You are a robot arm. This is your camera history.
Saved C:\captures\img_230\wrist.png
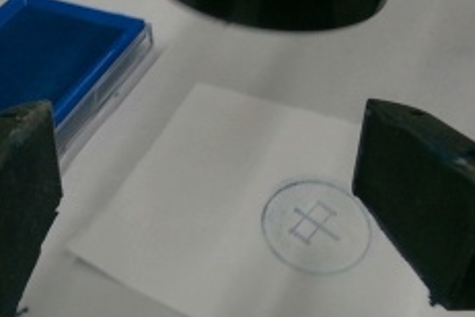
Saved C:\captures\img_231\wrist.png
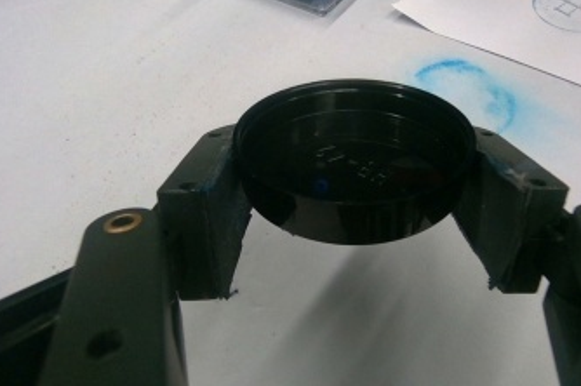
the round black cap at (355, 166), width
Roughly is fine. It's about 2 in across.
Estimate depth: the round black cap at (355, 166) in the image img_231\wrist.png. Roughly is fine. The round black cap at (355, 166) in the image img_231\wrist.png sits about 4 in away.
